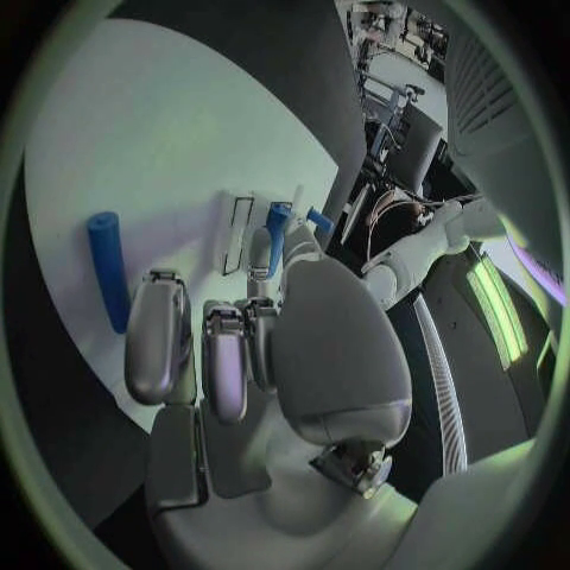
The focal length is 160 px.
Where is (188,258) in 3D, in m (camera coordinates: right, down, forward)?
(-0.067, -0.015, 0.104)

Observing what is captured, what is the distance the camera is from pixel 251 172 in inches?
4.50

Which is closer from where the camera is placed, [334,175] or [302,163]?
[302,163]

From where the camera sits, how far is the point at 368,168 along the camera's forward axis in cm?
58.6

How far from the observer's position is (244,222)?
119mm

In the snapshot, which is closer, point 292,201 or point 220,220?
point 220,220

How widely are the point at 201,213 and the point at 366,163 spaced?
0.75m

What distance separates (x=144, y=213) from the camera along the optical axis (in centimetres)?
6.3

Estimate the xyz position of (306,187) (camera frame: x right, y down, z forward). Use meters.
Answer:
(0.036, -0.106, 0.201)

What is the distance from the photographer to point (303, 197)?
208 millimetres

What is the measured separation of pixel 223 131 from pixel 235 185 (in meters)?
0.04

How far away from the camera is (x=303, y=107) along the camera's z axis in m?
0.12

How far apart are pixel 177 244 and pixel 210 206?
0.03 metres

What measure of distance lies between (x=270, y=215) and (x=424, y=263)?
1.358 ft

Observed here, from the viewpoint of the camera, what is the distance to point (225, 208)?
11.0 cm

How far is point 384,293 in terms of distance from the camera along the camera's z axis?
0.32 meters

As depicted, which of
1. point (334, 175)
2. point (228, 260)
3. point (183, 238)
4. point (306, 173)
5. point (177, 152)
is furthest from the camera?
point (334, 175)

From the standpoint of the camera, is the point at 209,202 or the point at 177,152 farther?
the point at 209,202

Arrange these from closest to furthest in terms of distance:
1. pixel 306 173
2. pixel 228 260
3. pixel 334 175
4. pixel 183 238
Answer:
pixel 183 238 → pixel 228 260 → pixel 306 173 → pixel 334 175

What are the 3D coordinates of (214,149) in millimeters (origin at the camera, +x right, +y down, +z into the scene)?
(-40, -66, 80)

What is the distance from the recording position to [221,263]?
0.13 metres

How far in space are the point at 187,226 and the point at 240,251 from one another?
51 mm

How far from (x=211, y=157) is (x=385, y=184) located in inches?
31.39
